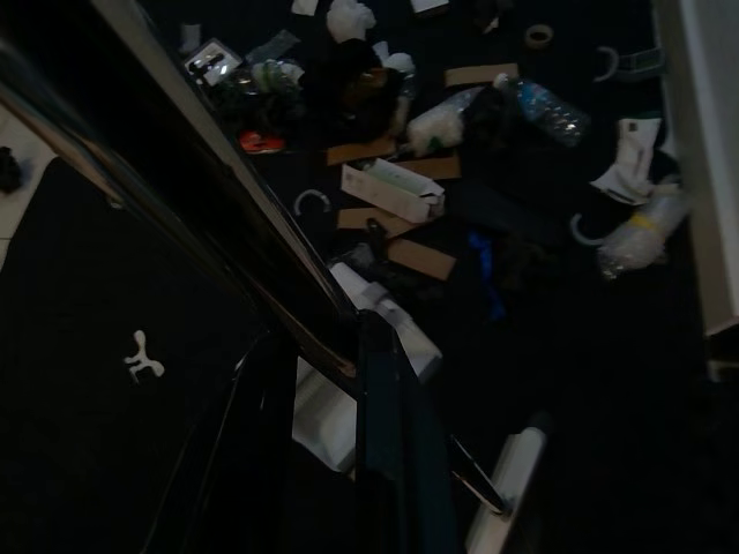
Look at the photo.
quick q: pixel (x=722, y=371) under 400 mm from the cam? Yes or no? no
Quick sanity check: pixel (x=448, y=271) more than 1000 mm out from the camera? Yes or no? no
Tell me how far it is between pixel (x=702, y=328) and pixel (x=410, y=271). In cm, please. It's about 41.5 cm.
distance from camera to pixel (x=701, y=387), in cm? Somewhere near 60.9 cm.
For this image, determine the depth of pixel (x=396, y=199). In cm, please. The camera is 76.4 cm from pixel (x=396, y=199).
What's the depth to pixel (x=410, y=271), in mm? The depth is 748 mm.
